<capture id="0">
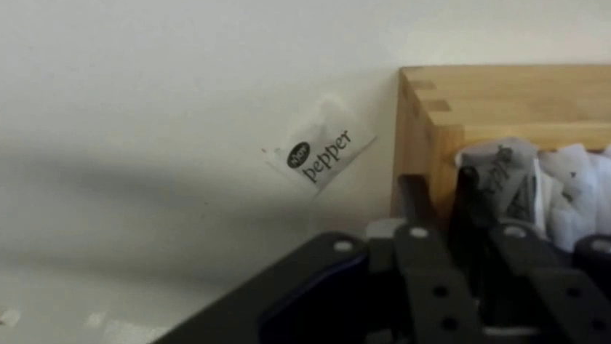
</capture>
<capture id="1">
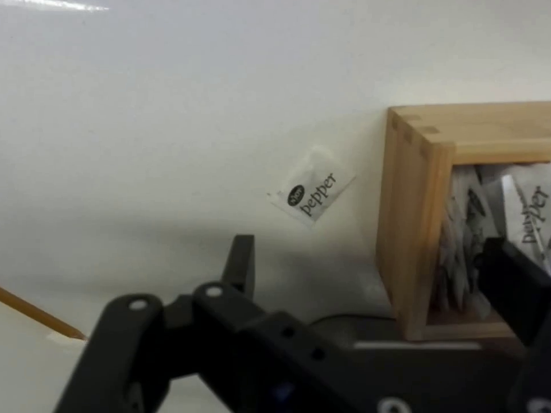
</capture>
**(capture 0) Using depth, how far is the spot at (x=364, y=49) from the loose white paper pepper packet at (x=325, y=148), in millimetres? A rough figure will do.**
I get 42 millimetres.

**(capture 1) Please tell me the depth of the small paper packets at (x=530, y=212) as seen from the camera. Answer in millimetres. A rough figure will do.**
I'd estimate 139 millimetres.

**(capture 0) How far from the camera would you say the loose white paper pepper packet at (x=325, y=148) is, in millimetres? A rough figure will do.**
It's roughly 213 millimetres from the lens.

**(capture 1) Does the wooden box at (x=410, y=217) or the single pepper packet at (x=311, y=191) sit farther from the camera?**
The single pepper packet is deeper.

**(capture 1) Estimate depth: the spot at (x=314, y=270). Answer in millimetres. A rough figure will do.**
I'd estimate 237 millimetres.

